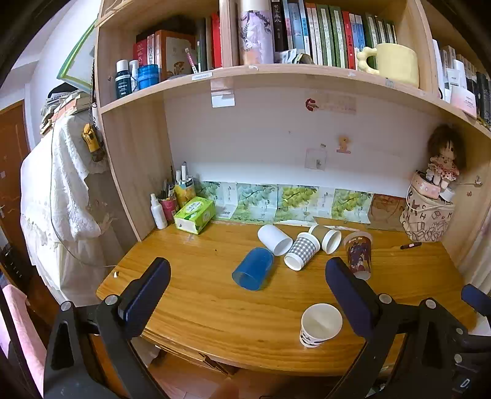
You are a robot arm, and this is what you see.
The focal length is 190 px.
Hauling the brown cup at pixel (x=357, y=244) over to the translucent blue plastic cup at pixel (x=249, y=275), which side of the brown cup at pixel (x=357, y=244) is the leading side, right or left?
left

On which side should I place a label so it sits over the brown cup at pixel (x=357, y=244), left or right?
right

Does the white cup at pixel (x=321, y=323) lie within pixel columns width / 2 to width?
yes

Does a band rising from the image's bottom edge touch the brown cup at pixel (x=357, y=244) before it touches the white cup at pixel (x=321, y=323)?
no

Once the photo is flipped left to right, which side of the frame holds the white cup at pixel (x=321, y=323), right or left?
left

